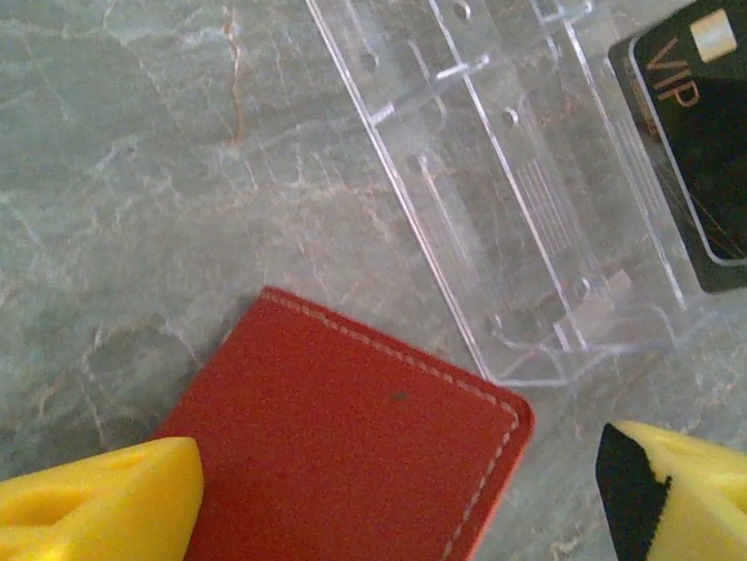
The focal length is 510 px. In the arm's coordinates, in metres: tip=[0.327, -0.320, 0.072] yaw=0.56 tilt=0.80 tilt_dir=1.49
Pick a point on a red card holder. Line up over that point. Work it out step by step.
Red card holder: pixel (348, 441)
Going straight down, the gripper lands at: (398, 449)
Gap right in the picture ~ -0.007 m
Gap up in the picture ~ 0.001 m
Picture right, in the arm's axes = (cos(yaw), sin(yaw)) = (cos(0.56), sin(0.56)) = (0.847, 0.531)
Picture up, in the arm's axes = (-sin(yaw), cos(yaw)) = (-0.531, 0.847)
Move = gap right * picture right + gap up * picture up = -0.007 * (0.847, 0.531) + 0.001 * (-0.531, 0.847) = (-0.006, -0.003) m
New position = tip + move = (0.327, -0.320) + (-0.006, -0.003) = (0.321, -0.323) m
Distance to move = sqrt((-0.006)**2 + (-0.003)**2) = 0.007 m
Lined up already (within 0.02 m)? 0.007 < 0.02, so yes
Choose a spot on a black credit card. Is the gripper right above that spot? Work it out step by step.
Black credit card: pixel (733, 145)
Going straight down, the gripper lands at: (398, 449)
Gap right in the picture ~ 0.099 m
Gap up in the picture ~ 0.071 m
Picture right, in the arm's axes = (cos(yaw), sin(yaw)) = (cos(0.56), sin(0.56)) = (0.847, 0.531)
Picture up, in the arm's axes = (-sin(yaw), cos(yaw)) = (-0.531, 0.847)
Move = gap right * picture right + gap up * picture up = 0.099 * (0.847, 0.531) + 0.071 * (-0.531, 0.847) = (0.046, 0.113) m
New position = tip + move = (0.327, -0.320) + (0.046, 0.113) = (0.373, -0.207) m
Distance to move = sqrt(0.046**2 + 0.113**2) = 0.122 m
Lined up (within 0.02 m)? 0.122 >= 0.02, so no
